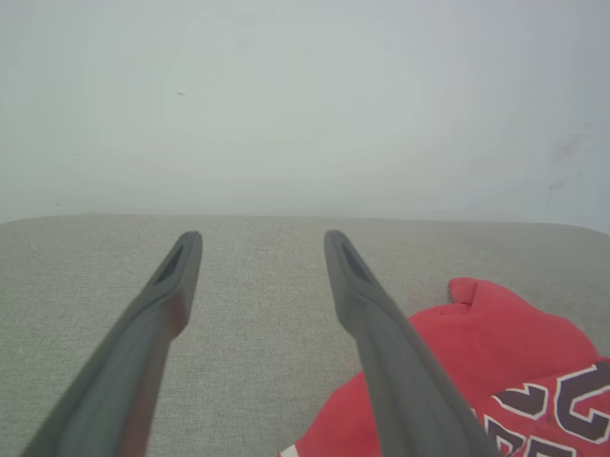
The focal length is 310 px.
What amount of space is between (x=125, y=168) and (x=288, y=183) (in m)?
0.330

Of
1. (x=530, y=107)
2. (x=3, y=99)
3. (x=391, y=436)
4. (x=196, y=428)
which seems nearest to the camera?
(x=391, y=436)

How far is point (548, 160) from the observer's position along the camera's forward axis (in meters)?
0.742

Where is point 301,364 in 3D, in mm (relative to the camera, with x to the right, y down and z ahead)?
(-4, 115, 266)

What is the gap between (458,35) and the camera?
57.1 centimetres

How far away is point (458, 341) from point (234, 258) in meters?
0.247

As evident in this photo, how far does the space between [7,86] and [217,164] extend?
0.391 m

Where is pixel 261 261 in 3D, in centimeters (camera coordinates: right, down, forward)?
(-5.4, 4.1, 38.0)

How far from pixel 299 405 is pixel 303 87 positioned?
513 millimetres

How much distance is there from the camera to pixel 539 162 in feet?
2.429

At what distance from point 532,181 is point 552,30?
32.2cm

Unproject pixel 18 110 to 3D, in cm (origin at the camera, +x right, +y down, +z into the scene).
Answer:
(-51.7, -21.4, 48.9)

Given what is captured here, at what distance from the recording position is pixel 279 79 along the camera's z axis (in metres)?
0.551

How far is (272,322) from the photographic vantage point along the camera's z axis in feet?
0.979

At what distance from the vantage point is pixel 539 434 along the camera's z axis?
0.218 meters

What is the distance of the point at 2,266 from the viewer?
32.4 cm

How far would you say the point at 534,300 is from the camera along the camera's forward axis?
380mm

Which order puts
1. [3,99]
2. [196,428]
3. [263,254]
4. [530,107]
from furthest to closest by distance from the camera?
1. [530,107]
2. [3,99]
3. [263,254]
4. [196,428]

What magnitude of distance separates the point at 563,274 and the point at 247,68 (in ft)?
1.889

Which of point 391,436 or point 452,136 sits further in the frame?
point 452,136

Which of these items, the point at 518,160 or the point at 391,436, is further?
the point at 518,160

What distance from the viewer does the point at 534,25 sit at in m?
0.586
